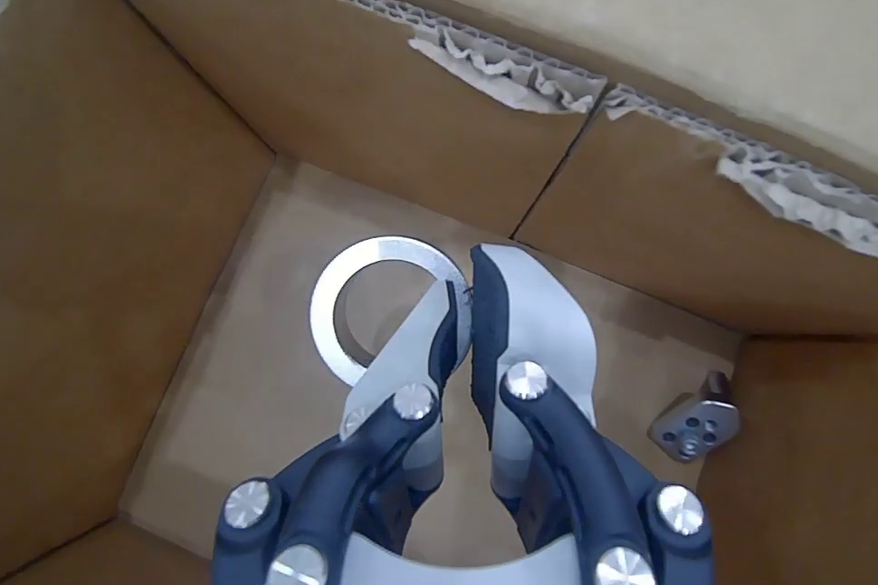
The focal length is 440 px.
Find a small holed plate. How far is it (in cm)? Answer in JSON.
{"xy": [694, 433], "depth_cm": 21.8}
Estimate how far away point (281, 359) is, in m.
0.23
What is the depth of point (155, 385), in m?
0.21
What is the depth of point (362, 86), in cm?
13.0
